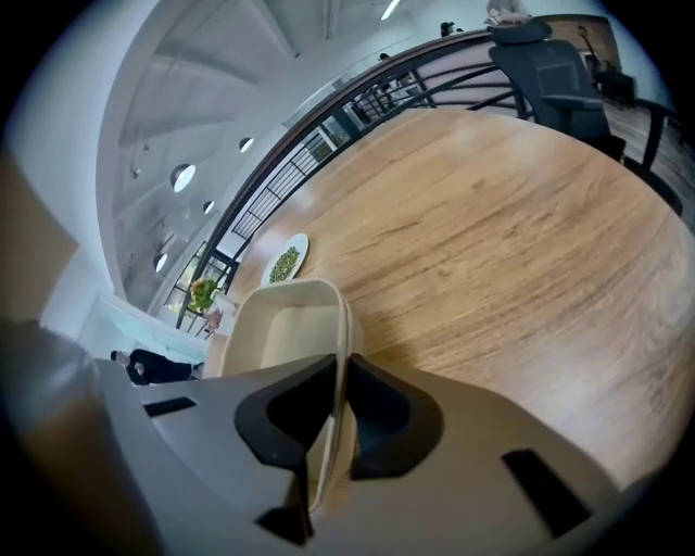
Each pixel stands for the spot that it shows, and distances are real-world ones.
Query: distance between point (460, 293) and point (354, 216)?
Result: 20.4 cm
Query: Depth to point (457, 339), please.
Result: 9.9 cm
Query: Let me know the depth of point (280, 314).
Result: 15.7 cm
